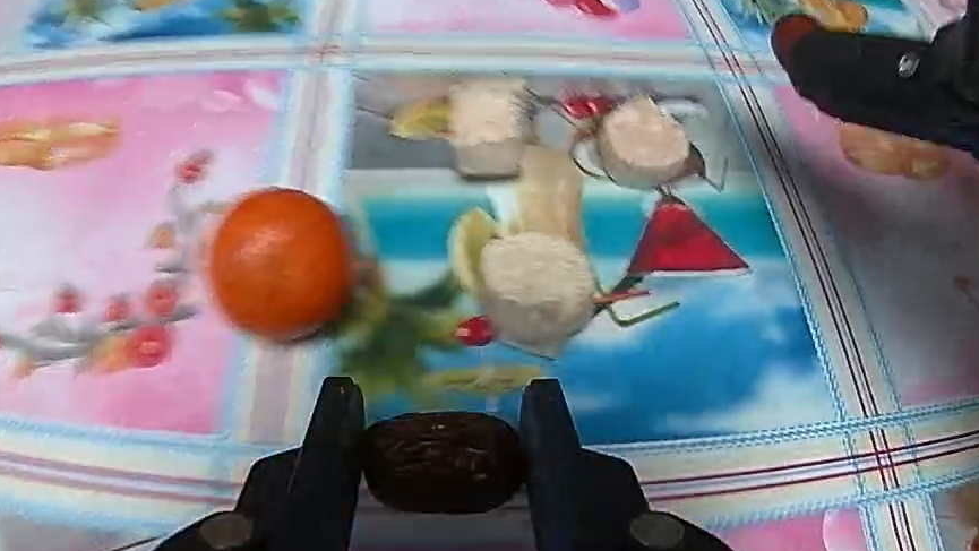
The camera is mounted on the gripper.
1. From the camera's view, would pushing the dark brown date on its right side make it slide toward the orange mandarin at (278,263)?
Yes
2. Scanning this photo from top to bottom, which of the orange mandarin at (278,263) or the dark brown date do you reach last?
The dark brown date
3. In an unaltered print of this photo, which half, right or left, should you tell a friend to check for the orange mandarin at (278,263)?
Left
4. If a printer prints this photo starting from its bottom edge, which of the orange mandarin at (278,263) or the dark brown date gets printed first?
The dark brown date
